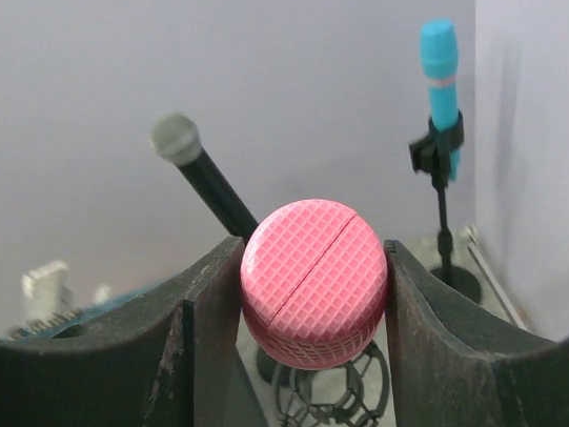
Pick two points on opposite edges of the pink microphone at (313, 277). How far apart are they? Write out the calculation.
Physical size ≈ 4.6 cm
Edge pixels: (313, 199), (313, 369)
Apparent size = 369 - 199 = 170 px
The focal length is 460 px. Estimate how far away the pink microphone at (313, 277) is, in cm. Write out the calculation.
Depth = focal length × physical size / apparent size = 460 × 4.6 / 170 = 12.4 cm
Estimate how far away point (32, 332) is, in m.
0.512
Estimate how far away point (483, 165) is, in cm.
77.4
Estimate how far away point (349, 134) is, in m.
0.728
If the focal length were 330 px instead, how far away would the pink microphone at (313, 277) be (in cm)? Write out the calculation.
Depth = focal length × physical size / apparent size = 330 × 4.6 / 170 = 8.9 cm
